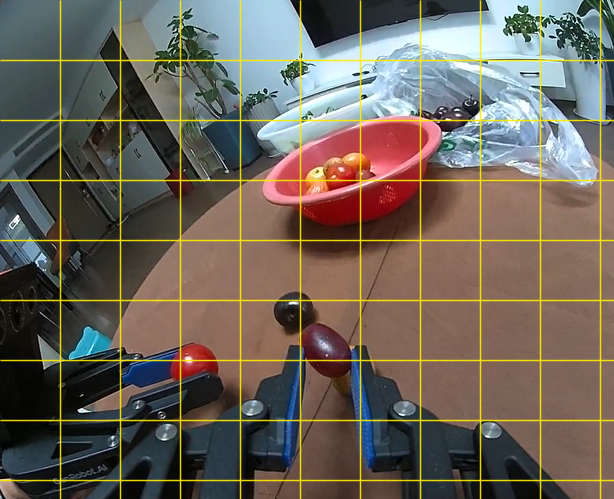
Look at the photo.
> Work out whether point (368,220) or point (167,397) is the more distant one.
point (368,220)
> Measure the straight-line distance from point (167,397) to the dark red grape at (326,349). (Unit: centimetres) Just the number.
8.8
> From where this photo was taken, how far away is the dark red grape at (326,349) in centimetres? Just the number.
11.4
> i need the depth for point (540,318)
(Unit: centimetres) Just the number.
12.6
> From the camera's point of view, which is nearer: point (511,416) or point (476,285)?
point (511,416)
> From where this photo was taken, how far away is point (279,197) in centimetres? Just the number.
25.7
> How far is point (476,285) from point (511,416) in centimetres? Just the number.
9.2
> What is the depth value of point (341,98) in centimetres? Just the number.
50.5
